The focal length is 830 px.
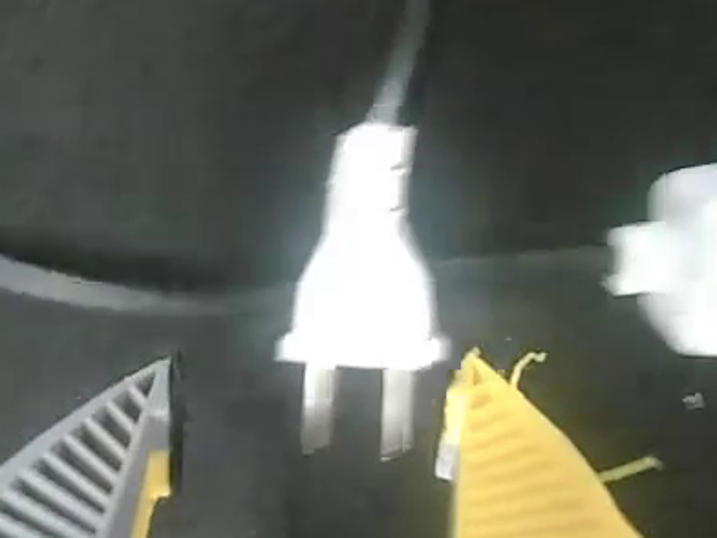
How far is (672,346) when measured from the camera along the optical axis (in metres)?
0.164

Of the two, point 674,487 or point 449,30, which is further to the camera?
point 674,487

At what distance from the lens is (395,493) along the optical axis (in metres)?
0.170

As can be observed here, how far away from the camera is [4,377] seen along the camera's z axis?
0.151 m

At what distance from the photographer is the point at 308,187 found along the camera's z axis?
0.476 ft

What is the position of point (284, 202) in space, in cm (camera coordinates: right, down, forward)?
(-1.3, -1.2, 14.5)

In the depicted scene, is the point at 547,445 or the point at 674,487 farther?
the point at 674,487

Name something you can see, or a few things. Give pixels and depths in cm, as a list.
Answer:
- white two-prong plug (363, 284): 14.4 cm

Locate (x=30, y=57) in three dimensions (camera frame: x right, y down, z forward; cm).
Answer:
(-5.4, -3.5, 13.2)

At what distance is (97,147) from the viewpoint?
13.8 centimetres

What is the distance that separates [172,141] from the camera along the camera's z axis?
0.139 m

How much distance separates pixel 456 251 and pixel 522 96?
2.9 cm

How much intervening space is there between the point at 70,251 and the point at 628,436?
0.113m

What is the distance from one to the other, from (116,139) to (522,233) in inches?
2.88

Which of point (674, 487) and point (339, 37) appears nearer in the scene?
point (339, 37)

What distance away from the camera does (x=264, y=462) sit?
0.537 ft

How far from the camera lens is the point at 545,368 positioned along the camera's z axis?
163 millimetres

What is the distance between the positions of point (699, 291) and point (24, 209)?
0.115m
